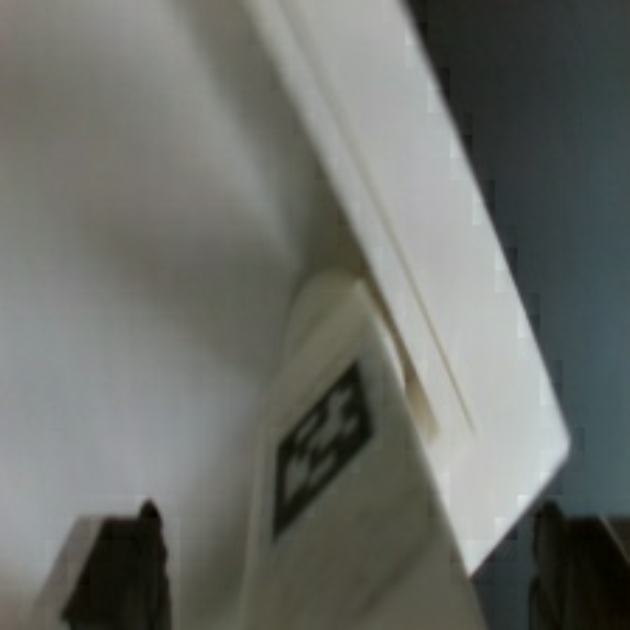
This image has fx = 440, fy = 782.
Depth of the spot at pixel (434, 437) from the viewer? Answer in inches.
about 4.8 inches
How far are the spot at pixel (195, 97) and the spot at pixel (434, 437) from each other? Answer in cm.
about 8.9 centimeters
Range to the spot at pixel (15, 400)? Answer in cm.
about 14.3 centimeters
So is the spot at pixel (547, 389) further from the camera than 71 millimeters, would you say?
yes
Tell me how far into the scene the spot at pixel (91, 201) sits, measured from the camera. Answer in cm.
about 13.6 centimeters
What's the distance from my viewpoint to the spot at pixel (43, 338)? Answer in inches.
about 5.6 inches
